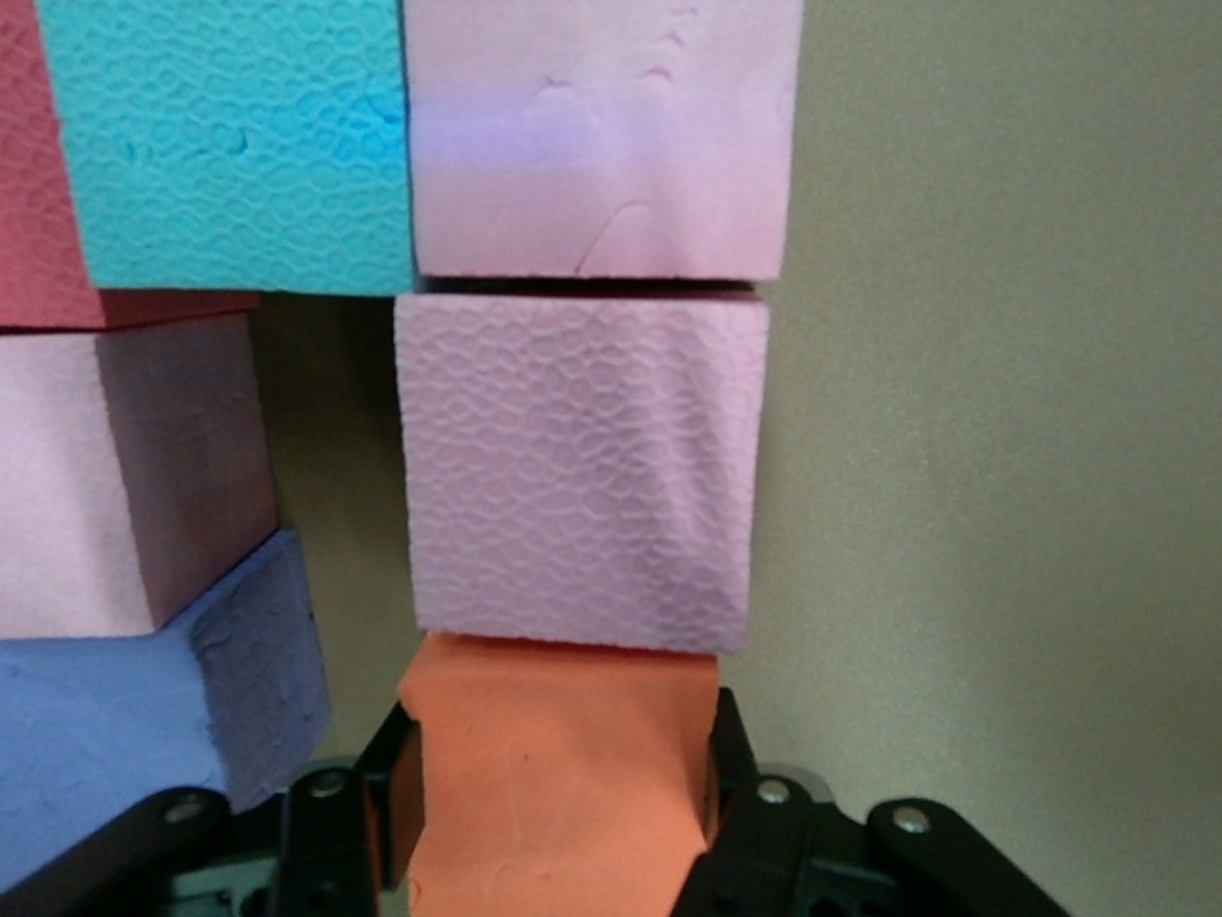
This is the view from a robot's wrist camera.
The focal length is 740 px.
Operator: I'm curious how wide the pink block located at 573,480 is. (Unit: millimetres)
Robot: 58
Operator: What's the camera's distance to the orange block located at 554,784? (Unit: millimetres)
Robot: 137
